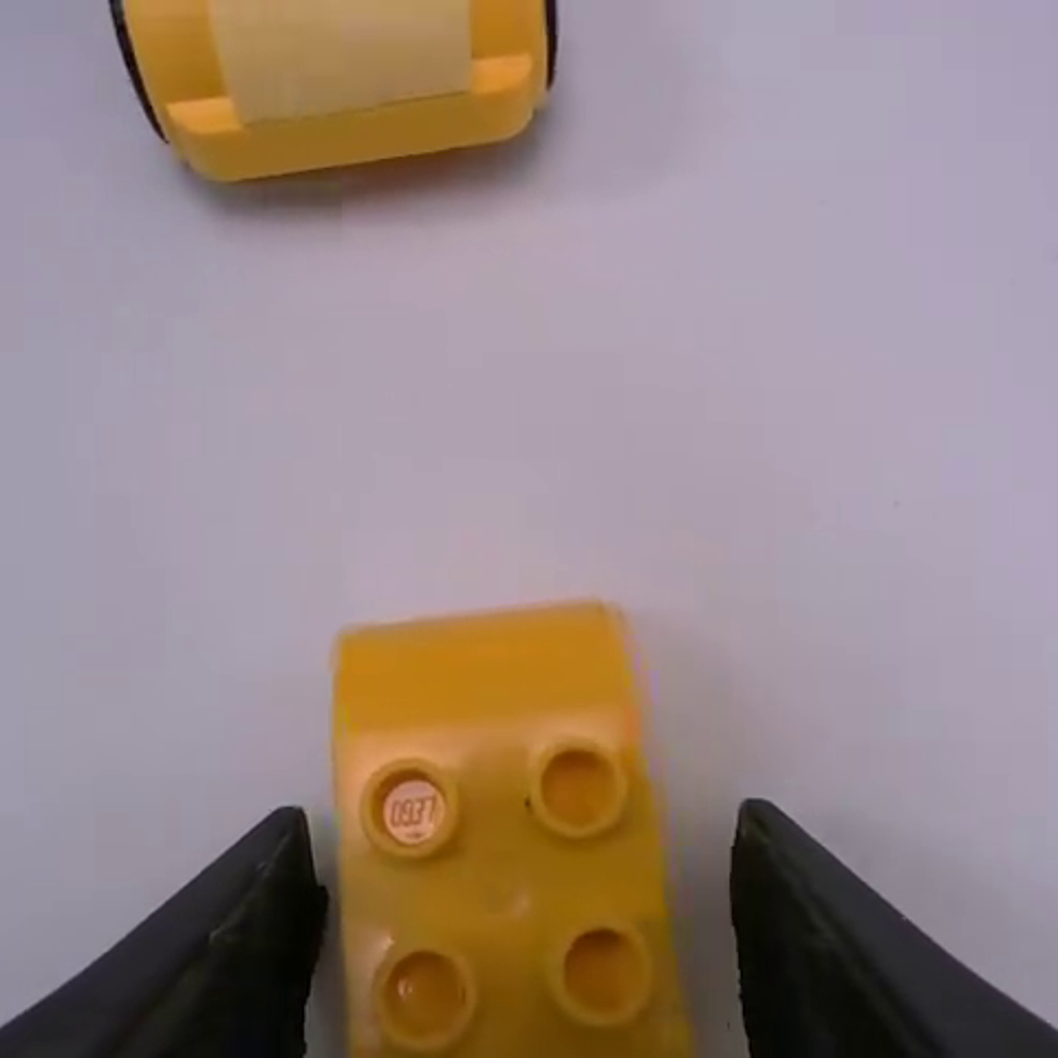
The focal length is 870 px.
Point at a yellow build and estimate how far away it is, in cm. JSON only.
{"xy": [256, 87], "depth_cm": 11.2}
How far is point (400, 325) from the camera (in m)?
0.128
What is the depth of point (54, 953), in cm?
9.8
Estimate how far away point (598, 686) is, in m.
0.086
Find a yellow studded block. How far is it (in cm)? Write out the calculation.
Position in the image: (505, 915)
Edge pixels: (340, 851), (657, 828)
Size in pixels = sqrt((657 - 340)^2 + (851 - 828)^2) = 318 px
True size: about 3.0 cm
Depth = focal length * true size / size in pixels = 870 * 3.0 / 318 = 8.2 cm
